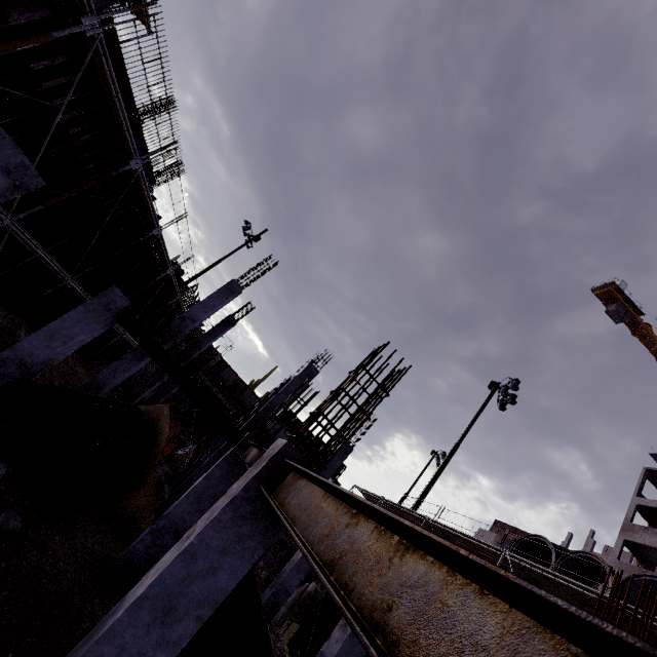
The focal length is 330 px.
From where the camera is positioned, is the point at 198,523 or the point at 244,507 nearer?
the point at 244,507

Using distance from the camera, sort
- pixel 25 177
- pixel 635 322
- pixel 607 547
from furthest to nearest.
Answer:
pixel 607 547 > pixel 635 322 > pixel 25 177

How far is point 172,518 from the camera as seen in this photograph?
286 inches

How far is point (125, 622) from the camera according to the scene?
2842 millimetres

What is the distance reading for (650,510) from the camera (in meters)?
32.9

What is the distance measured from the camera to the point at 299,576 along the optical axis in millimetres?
12062

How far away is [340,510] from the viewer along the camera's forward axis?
206cm

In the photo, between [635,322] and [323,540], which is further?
[635,322]

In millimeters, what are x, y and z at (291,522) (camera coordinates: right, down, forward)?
(-284, 1467, 2490)

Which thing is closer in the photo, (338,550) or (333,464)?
(338,550)

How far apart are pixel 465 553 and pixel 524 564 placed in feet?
36.5

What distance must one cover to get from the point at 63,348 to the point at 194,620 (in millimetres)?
7109

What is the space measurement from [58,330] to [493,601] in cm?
946

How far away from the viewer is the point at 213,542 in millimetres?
3189

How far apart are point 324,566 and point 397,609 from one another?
0.65 m

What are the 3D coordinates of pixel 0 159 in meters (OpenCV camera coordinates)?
(-3.59, -1.85, 3.60)

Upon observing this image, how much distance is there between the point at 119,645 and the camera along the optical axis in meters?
2.79

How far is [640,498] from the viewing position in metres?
33.1

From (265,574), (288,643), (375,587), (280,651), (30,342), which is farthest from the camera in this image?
(265,574)

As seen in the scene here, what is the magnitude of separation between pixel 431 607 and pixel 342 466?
5045 cm

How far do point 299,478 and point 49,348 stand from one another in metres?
7.43

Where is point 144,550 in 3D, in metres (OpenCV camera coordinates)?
(-3.90, 4.71, 6.96)

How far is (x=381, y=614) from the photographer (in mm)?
1194
